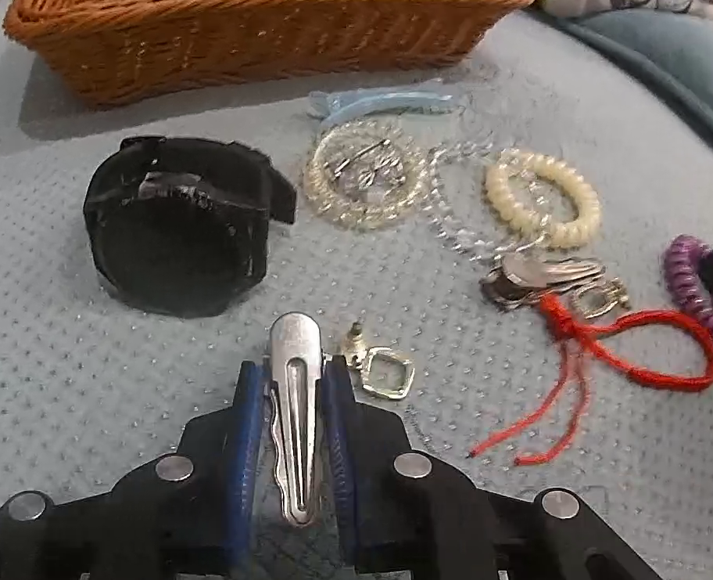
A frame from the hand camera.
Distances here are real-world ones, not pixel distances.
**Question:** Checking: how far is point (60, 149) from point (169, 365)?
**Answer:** Roughly 13.1 cm

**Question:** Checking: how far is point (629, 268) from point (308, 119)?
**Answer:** Roughly 16.2 cm

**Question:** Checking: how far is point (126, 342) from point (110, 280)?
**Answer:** Roughly 2.0 cm

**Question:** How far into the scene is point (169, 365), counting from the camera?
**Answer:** Roughly 13.1 cm

